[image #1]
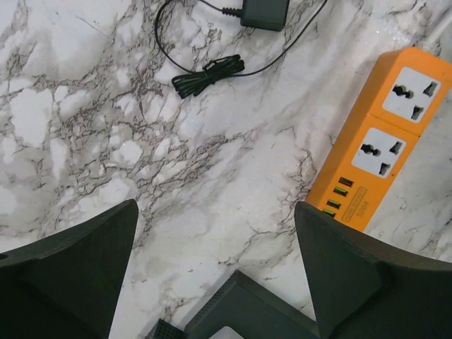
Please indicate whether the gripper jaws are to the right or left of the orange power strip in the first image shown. left
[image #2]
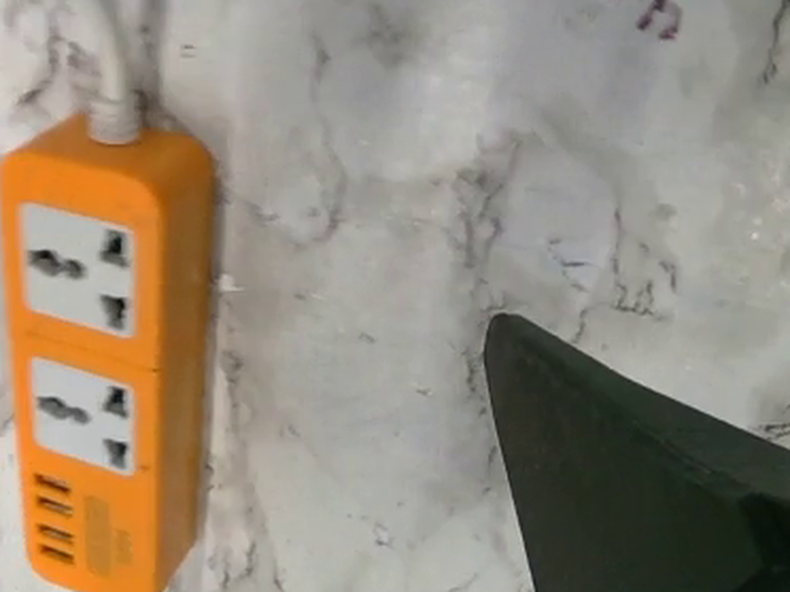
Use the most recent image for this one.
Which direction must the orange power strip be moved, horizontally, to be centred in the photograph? right
